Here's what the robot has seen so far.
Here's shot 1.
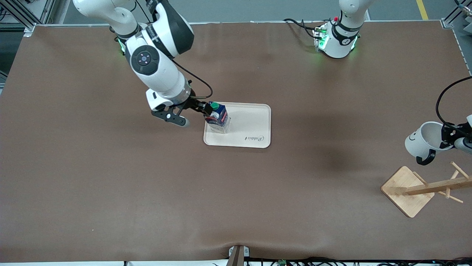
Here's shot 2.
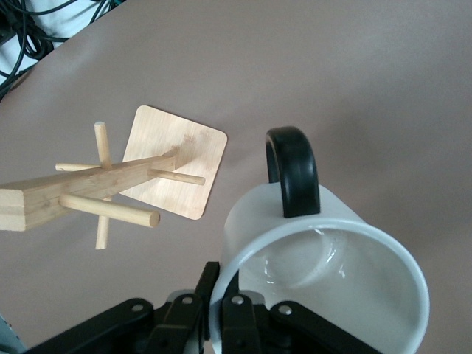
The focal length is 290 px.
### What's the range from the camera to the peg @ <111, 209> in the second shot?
176 millimetres

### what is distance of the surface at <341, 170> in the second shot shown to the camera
487 millimetres

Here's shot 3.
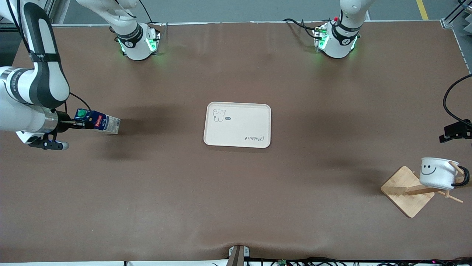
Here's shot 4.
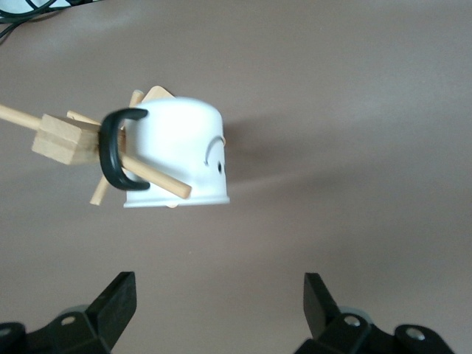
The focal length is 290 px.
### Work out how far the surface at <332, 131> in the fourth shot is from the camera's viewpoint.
526 millimetres

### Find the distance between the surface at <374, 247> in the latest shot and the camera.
551 millimetres

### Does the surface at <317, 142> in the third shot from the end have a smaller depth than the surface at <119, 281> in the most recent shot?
no

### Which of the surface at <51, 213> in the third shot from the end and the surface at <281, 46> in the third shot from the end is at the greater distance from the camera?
the surface at <281, 46> in the third shot from the end

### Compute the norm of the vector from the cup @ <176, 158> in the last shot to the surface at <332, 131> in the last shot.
378 millimetres

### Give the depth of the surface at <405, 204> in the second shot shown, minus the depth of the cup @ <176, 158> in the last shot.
257 millimetres

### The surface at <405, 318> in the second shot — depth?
137 millimetres

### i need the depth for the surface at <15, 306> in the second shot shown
562 millimetres

